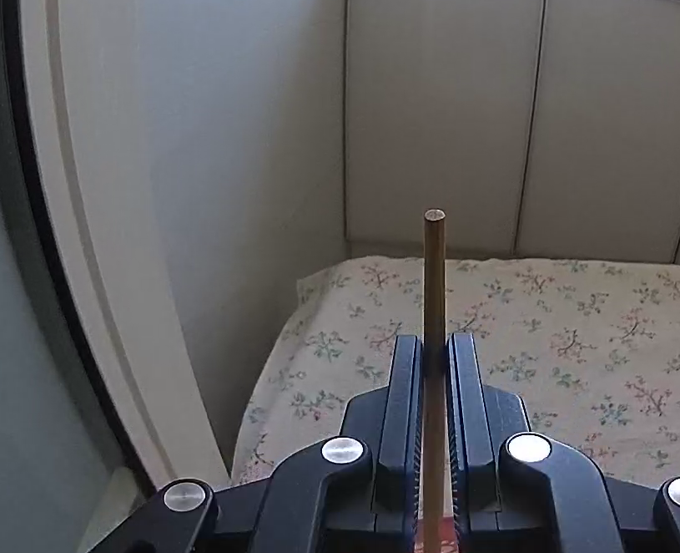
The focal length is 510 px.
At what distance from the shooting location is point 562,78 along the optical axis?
2.990 ft

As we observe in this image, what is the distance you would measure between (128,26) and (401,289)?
48.0cm

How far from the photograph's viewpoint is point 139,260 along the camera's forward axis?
0.252m

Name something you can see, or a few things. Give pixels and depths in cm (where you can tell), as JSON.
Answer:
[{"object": "wooden chopstick", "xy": [435, 282]}, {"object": "floral-cloth table", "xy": [643, 366], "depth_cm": 48.6}]

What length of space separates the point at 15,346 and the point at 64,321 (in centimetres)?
2.7

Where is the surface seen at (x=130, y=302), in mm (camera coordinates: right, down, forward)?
(-106, 15, 245)

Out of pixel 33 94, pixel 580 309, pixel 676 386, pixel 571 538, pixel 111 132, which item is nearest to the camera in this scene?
pixel 571 538

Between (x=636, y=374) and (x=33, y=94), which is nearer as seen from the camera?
(x=33, y=94)

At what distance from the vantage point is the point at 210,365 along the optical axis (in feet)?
2.046

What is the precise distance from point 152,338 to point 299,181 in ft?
2.106

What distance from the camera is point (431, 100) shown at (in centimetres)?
101.6

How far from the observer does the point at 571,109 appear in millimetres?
941

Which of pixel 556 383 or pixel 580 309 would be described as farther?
pixel 580 309

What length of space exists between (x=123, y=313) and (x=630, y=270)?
2.064 feet

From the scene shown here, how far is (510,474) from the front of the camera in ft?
0.244

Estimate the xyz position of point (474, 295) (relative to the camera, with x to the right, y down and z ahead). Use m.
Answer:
(0.162, 0.024, 0.610)

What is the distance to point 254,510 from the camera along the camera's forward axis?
7.4 cm

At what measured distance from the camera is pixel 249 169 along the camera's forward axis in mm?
677
